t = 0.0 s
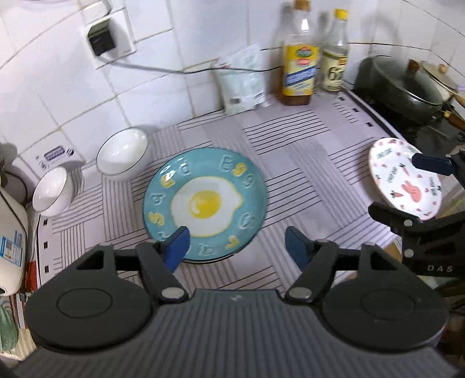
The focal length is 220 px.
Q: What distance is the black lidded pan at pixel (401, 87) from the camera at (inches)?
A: 15.6
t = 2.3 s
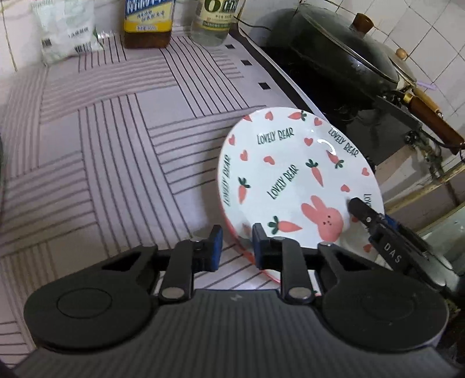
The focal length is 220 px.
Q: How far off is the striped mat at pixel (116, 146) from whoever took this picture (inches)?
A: 7.4
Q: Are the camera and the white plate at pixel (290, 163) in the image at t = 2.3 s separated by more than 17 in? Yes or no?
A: No
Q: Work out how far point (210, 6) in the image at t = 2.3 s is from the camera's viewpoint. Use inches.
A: 9.6
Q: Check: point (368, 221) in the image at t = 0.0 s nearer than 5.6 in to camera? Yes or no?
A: No
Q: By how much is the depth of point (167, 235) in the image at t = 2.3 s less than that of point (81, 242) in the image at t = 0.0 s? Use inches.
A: 6.5
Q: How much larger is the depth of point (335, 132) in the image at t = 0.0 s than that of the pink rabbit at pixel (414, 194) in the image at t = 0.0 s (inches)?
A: 4.3
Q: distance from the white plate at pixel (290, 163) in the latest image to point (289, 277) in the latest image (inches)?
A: 6.9
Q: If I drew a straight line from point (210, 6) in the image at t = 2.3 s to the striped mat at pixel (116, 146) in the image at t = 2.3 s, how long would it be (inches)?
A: 9.6
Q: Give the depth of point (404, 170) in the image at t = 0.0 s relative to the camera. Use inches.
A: 14.4
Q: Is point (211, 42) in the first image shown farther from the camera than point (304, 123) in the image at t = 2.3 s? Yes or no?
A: Yes
